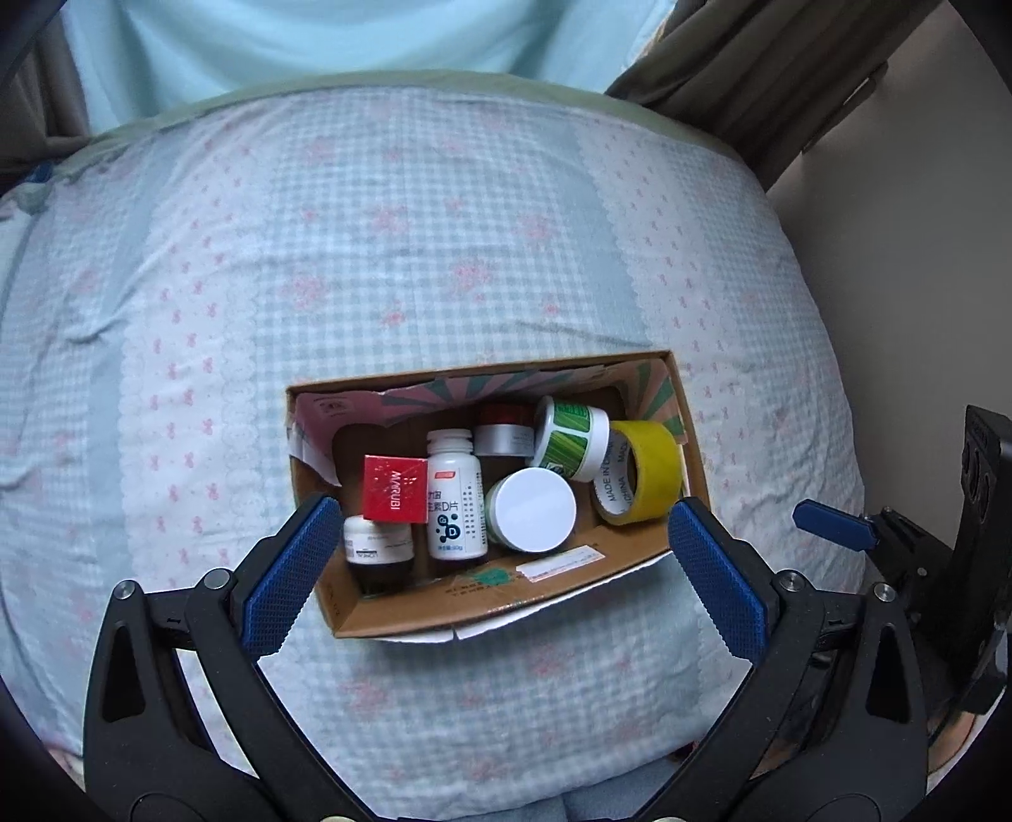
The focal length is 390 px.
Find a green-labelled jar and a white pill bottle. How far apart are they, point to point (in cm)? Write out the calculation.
Green-labelled jar: pixel (572, 437), depth ≈ 31.1 cm
White pill bottle: pixel (454, 499), depth ≈ 29.3 cm
Gap across the image ≈ 10.5 cm
Depth gap = 31.1 - 29.3 = 1.8 cm
Straight-line distance = √(gap across the image² + depth gap²) = √(10.5² + 1.8²) = 10.7 cm
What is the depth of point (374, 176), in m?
0.397
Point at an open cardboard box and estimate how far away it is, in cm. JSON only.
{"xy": [405, 617], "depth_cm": 22.4}
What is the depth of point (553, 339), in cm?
40.5
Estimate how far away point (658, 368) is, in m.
0.339
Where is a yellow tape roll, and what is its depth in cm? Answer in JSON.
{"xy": [639, 472], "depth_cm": 29.5}
